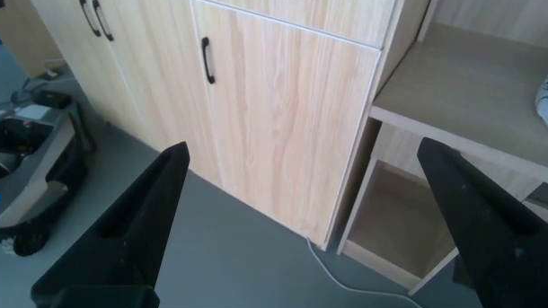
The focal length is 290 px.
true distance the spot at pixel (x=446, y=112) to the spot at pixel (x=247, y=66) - 0.416 m
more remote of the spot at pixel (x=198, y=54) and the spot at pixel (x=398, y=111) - the spot at pixel (x=198, y=54)
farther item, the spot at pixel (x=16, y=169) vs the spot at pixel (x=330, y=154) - the spot at pixel (x=16, y=169)
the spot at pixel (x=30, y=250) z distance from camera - 1.034 m
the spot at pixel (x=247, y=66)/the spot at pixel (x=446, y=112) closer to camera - the spot at pixel (x=446, y=112)
